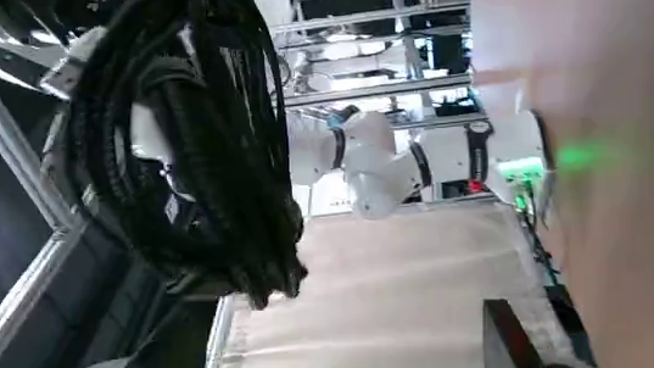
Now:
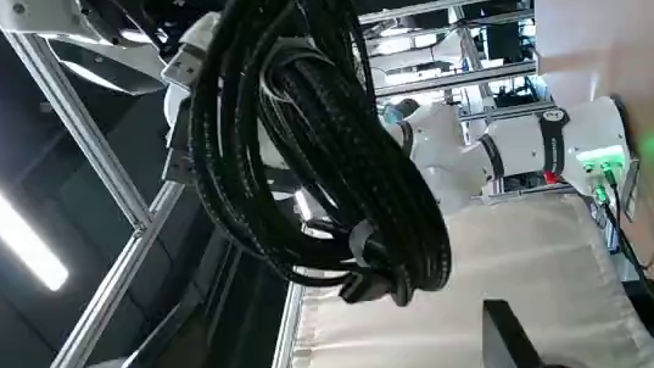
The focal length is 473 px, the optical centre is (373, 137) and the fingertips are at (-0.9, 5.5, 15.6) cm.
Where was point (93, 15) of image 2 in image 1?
[0, 13]
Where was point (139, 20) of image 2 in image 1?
[47, 22]
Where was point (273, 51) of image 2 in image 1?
[147, 70]
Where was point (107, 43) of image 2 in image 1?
[16, 42]
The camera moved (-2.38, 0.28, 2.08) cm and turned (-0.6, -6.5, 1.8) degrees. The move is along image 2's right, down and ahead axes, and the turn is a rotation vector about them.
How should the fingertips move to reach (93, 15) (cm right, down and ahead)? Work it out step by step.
Same point in image 1: (0, 13)
Lens distortion: small
Corrected for the turn = (0, 13) rotated by (0.6, 6.5, -1.8) degrees = (76, 28)
Shift in x = 76 - 93 = -17 px
Pixels from centre = 76 - 373 = -297 px
Depth = (focal length * move right - pixels from centre * move ahead) / shift = (473 * (-2.38) - (-297) * 2.08) / (-17) = (-1125.74 - (-617.76)) / (-17) = -507.98 / (-17) = 29.9 cm
Right of the camera: about -17.9 cm
Down from the camera: about -7.8 cm
From the fingertips = (right, down, depth) - fingertips = (-17.9, -7.8, 29.9) - (-0.9, 5.5, 15.6) = (-17.0, -13.3, 14.3) cm
Between the fingers? no
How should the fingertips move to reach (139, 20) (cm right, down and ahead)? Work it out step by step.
Same point in image 1: (47, 22)
Lens distortion: small, but the point shifts too little to triangulate reliably
Depth: about 26.2 cm
Right of the camera: about -13.1 cm
Down from the camera: about -6.6 cm
From the fingertips = (right, down, depth) - fingertips = (-13.1, -6.6, 26.2) - (-0.9, 5.5, 15.6) = (-12.2, -12.1, 10.6) cm
Between the fingers? no
